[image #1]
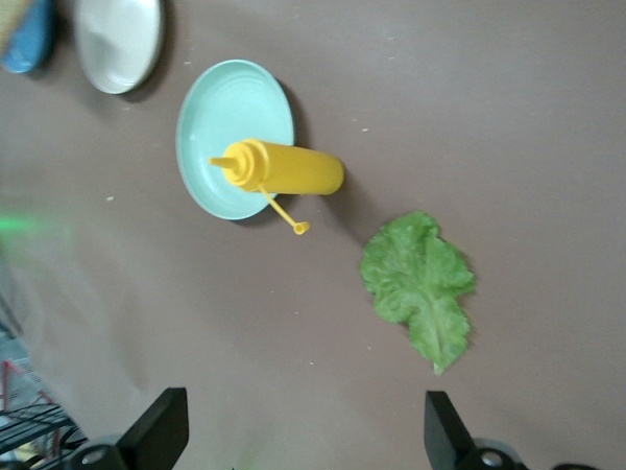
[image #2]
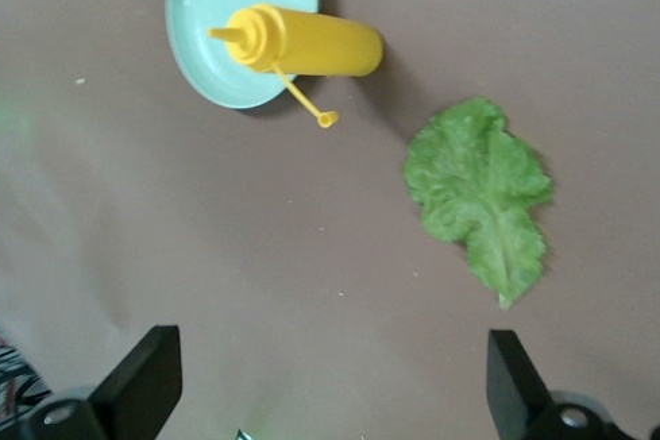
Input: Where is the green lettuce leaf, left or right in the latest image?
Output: Right
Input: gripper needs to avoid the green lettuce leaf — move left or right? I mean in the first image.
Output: Left
